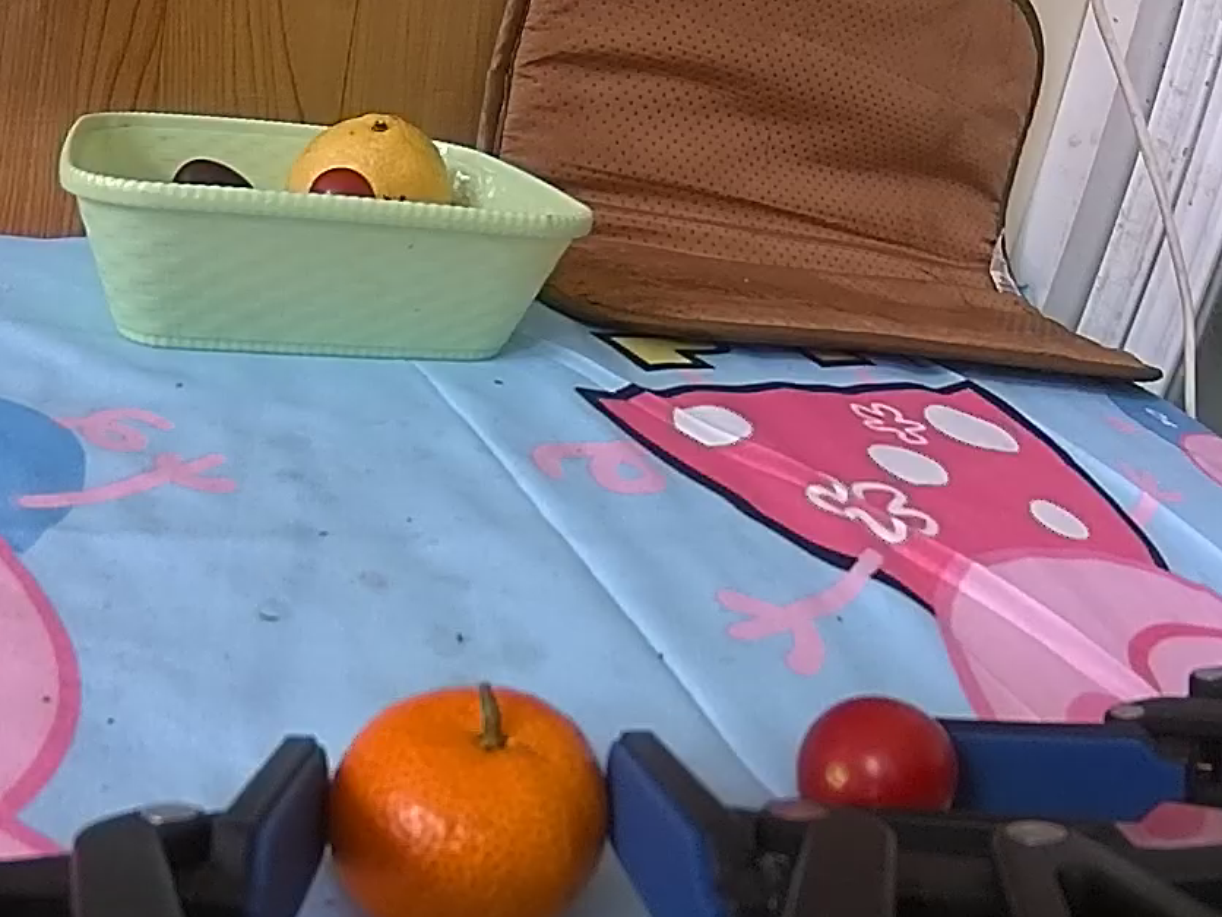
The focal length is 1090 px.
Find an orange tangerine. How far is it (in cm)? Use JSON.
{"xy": [469, 835], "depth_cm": 13.7}
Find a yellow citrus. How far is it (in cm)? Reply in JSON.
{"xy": [372, 158], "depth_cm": 39.9}
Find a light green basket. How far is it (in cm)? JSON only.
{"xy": [310, 302], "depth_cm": 32.3}
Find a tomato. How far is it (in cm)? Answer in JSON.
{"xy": [879, 753], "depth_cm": 17.6}
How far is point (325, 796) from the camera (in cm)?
14.5
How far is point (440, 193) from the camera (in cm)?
41.3
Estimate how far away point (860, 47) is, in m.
0.54
